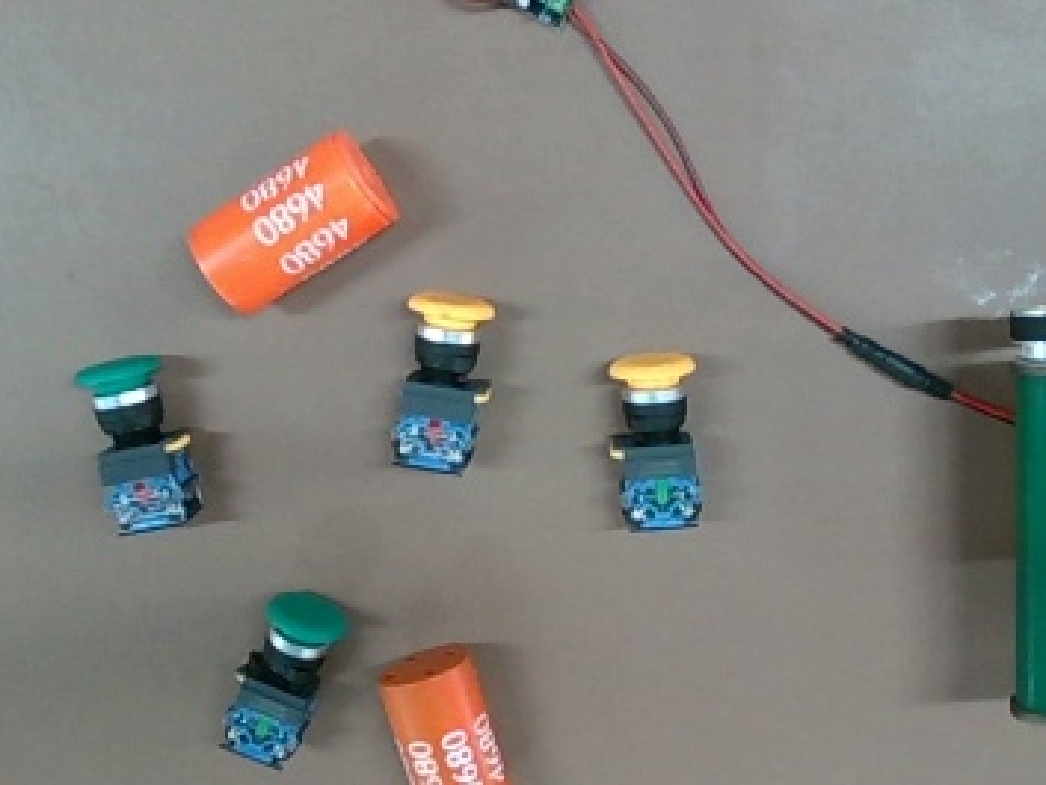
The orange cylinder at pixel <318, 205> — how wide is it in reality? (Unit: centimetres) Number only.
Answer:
4.6
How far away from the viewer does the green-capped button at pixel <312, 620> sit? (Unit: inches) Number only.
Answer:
21.3
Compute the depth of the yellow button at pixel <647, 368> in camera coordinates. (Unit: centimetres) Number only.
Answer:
51.1
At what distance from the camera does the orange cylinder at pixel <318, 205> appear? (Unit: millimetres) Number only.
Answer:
484
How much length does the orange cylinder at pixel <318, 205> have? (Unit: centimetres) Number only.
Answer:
8.4
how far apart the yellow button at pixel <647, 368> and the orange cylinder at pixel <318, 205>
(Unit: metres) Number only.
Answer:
0.158
